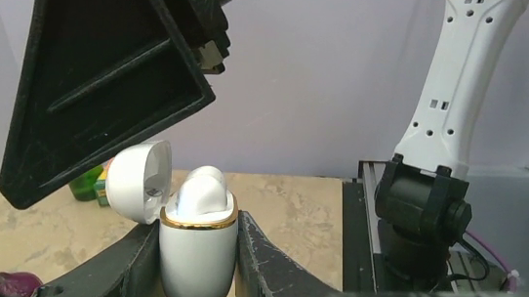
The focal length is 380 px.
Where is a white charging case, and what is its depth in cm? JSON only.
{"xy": [198, 218], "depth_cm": 10.4}
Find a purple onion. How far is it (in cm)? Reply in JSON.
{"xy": [12, 284], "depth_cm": 43.6}
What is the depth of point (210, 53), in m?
0.146
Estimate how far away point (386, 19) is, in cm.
60.4
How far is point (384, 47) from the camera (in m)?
0.624
